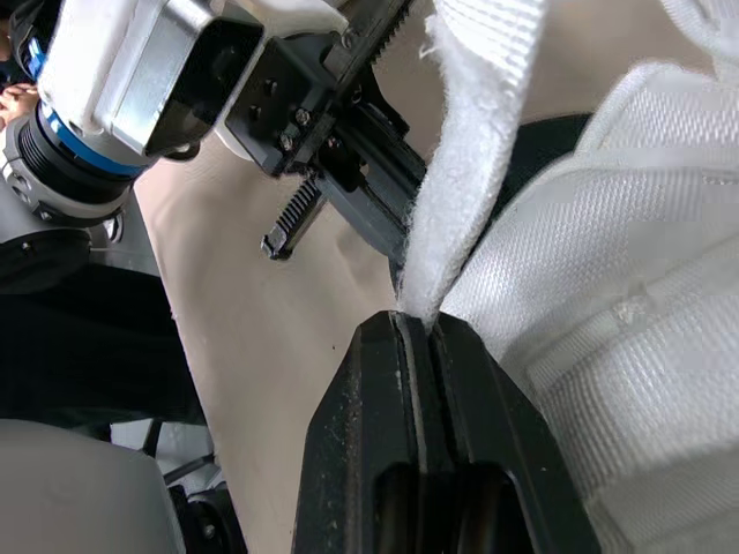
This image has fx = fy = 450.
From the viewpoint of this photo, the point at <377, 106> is 6 in away.
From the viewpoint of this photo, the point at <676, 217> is 3 in away.
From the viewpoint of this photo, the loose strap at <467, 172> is 3 in away.
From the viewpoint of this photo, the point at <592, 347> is 3 in away.
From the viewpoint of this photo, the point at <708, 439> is 3 in away.
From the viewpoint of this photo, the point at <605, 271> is 3 in away.
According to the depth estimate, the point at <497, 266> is 4 in from the camera.
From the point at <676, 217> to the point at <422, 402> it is 2 in.
